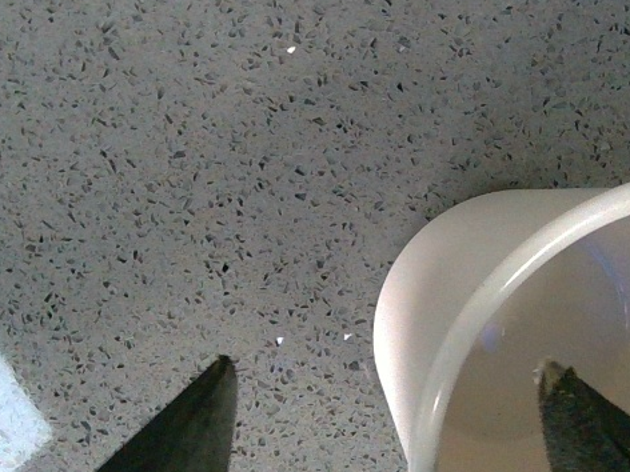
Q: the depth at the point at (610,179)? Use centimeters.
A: 16.3 centimeters.
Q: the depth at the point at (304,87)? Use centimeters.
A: 15.6 centimeters.
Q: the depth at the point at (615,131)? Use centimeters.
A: 16.2 centimeters.
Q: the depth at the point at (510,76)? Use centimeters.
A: 15.9 centimeters.
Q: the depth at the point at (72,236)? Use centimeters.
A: 15.7 centimeters.
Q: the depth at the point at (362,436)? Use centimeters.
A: 16.5 centimeters.
